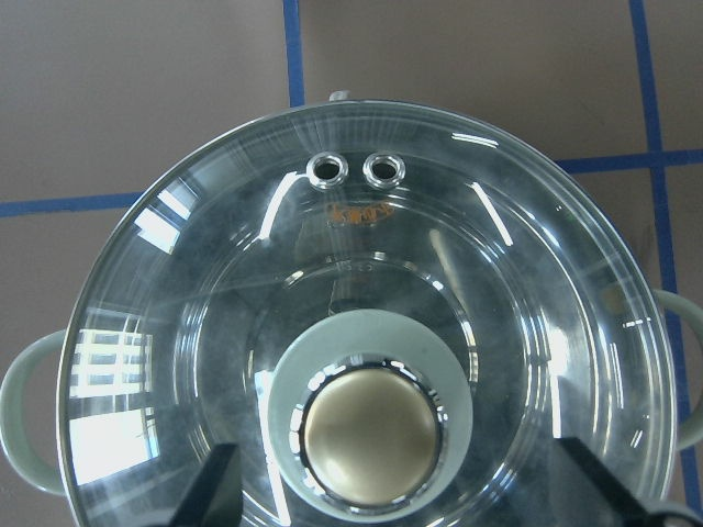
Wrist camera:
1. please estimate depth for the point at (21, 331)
0.338 m
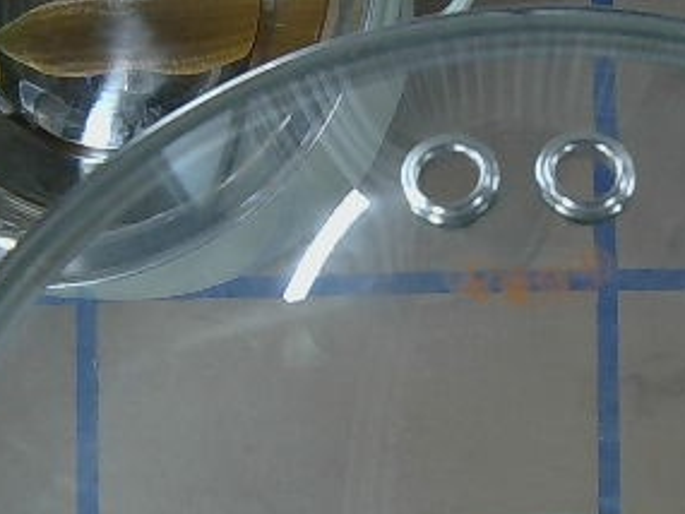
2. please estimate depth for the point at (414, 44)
0.207 m
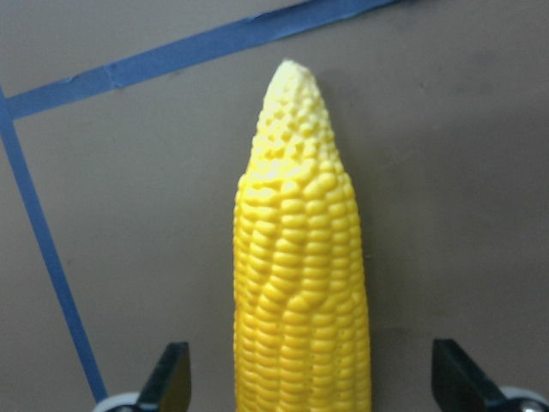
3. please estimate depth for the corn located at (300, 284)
0.116 m
